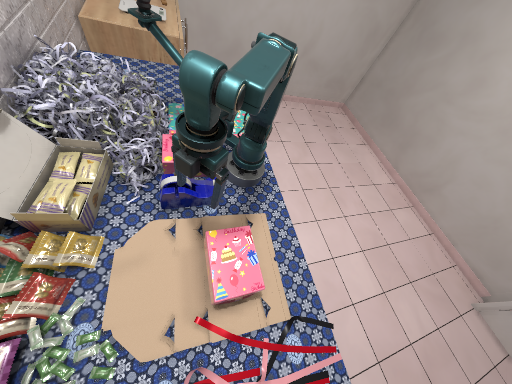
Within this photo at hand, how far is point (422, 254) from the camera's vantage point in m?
1.737

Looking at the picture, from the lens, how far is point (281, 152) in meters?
1.958

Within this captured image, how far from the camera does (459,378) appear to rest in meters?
1.235

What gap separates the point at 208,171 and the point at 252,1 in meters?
2.097

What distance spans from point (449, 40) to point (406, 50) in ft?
1.253

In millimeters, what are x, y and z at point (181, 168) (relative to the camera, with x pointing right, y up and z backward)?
(-112, 35, -285)

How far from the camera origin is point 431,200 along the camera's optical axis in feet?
6.360

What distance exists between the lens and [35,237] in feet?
1.391

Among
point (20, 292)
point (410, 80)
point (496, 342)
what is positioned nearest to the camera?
point (20, 292)

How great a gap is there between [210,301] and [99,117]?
0.566 metres

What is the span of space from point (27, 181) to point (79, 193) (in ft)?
0.319

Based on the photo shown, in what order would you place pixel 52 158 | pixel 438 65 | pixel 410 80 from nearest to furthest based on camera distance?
1. pixel 52 158
2. pixel 438 65
3. pixel 410 80

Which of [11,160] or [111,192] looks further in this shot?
[111,192]

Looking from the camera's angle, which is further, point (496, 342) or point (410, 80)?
point (410, 80)

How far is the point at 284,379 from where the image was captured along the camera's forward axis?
427 millimetres

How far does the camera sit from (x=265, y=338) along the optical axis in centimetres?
45.9

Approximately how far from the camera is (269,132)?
0.541 metres

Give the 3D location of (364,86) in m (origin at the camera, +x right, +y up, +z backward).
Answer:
(1.458, 1.418, -2.541)

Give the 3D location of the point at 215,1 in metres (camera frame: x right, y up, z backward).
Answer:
(-0.338, 1.588, -1.576)

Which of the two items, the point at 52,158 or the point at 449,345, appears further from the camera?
the point at 449,345

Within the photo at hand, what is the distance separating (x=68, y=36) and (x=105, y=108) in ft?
1.893

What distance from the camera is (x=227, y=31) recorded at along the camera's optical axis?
1.767 meters

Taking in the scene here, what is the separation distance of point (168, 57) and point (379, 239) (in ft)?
6.814
